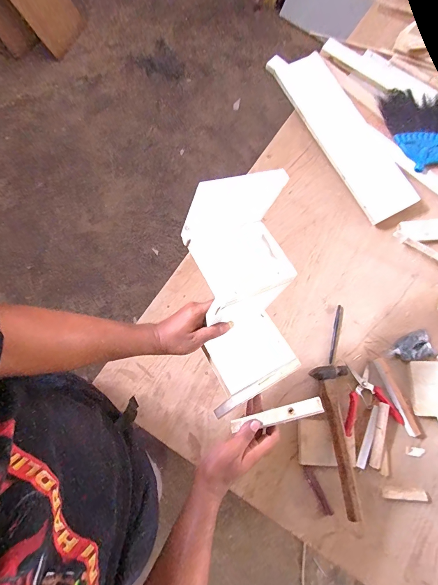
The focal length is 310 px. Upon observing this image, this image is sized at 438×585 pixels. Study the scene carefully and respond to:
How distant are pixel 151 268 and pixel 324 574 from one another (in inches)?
57.93

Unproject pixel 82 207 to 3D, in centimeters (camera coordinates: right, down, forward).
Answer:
(-66.4, -41.0, 148.8)

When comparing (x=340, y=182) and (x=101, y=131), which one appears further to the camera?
(x=101, y=131)

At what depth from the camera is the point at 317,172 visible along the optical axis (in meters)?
0.84

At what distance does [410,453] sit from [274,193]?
2.203 feet

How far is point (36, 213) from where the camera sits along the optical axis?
57.17 inches

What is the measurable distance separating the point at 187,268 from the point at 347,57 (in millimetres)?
797

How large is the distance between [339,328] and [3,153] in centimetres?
169.8

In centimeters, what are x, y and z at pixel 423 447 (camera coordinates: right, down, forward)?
(46.7, 35.4, 70.1)

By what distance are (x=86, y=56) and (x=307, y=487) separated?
80.20 inches

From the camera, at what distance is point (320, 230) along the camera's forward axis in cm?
81.4

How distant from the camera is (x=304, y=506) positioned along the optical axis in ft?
2.13

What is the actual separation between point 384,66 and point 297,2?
1238 mm

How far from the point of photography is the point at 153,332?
48.3 centimetres

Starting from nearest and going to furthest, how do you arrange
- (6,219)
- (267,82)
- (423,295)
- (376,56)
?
(423,295)
(376,56)
(6,219)
(267,82)

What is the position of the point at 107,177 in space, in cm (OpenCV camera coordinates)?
(-55.5, -57.1, 152.3)

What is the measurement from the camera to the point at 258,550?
48.94 inches

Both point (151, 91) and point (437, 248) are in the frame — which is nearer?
point (437, 248)

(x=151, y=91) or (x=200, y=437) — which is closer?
(x=200, y=437)

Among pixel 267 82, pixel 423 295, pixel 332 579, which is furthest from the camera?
pixel 267 82

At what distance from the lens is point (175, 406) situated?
689 millimetres

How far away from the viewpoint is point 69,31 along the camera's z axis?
154.2 centimetres

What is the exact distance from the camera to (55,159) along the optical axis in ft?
4.88
